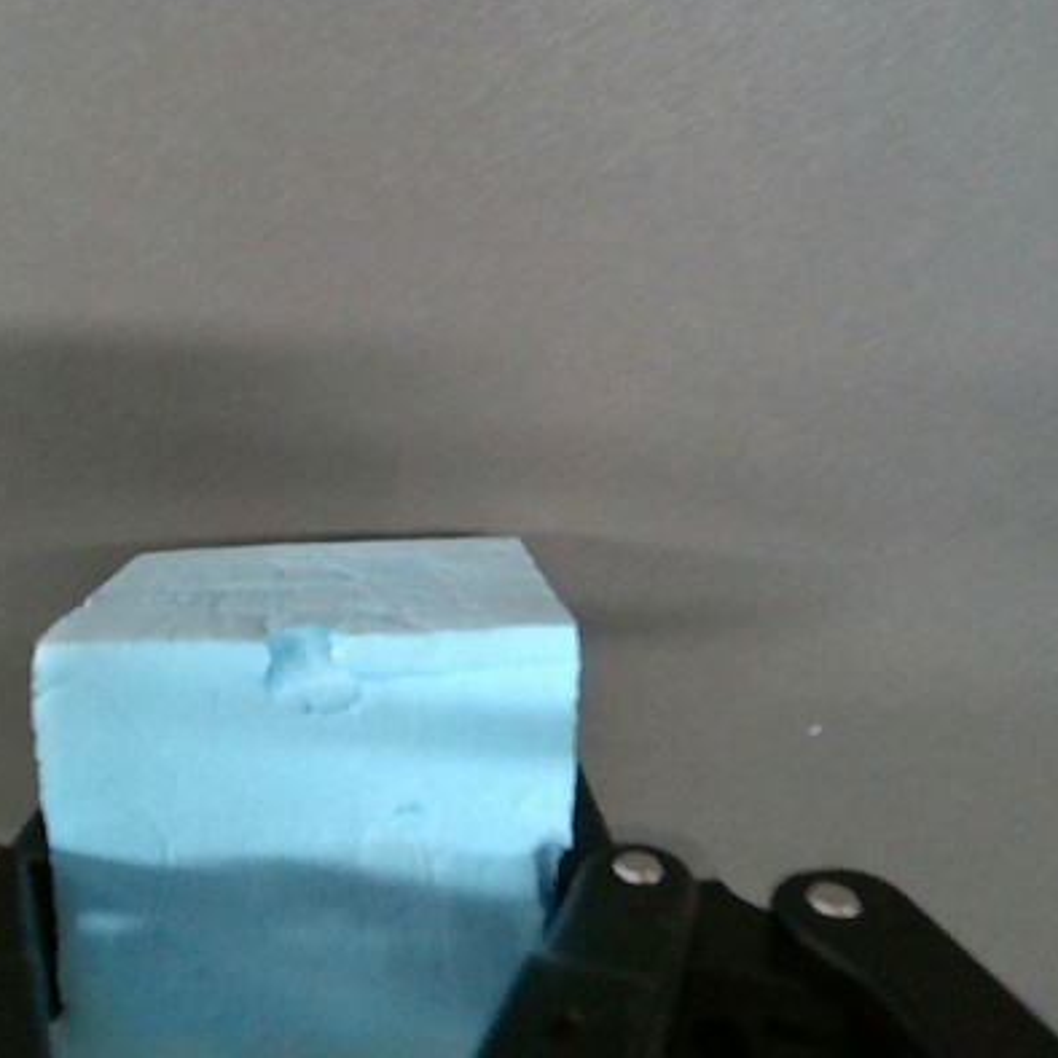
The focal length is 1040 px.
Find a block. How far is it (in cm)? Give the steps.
Position in the image: (307, 742)
Endpoints: (41, 798), (570, 798)
Span in pixels = 570 - 41 = 529 px
Physical span: about 5.9 cm
Depth = focal length * physical span / span in pixels = 1040 * 5.9 / 529 = 11.6 cm
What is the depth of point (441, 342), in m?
0.177
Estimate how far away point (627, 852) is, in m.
0.118
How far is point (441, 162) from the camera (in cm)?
17.0
